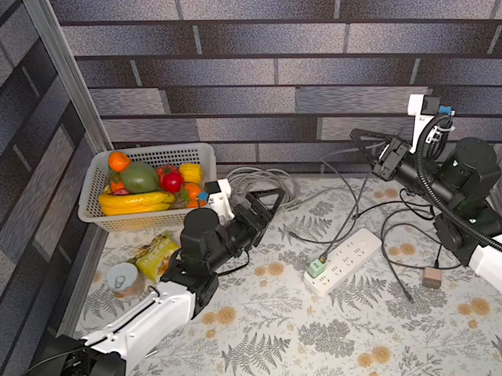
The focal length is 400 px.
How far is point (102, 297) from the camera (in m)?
0.97
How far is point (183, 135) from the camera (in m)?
1.16
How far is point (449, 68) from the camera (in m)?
1.01
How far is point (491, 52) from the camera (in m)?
0.97
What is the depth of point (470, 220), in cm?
56.9
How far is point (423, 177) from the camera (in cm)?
60.8
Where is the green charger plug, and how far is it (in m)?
(315, 268), 0.941 m
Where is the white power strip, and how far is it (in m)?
(365, 242), 1.060 m
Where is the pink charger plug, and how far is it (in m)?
(432, 276), 0.981 m
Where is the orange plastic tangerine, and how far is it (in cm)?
(118, 161), 110.9 cm
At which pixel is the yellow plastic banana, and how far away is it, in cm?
(112, 203), 108.1 cm
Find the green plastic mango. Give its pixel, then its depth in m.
(139, 177), 1.097 m
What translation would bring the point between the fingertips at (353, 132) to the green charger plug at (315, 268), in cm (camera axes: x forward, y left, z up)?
26.9, 4.5, -26.9
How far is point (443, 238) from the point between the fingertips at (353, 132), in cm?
22.8
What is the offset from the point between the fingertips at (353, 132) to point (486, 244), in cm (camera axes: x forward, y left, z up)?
-14.8, -15.3, -17.8
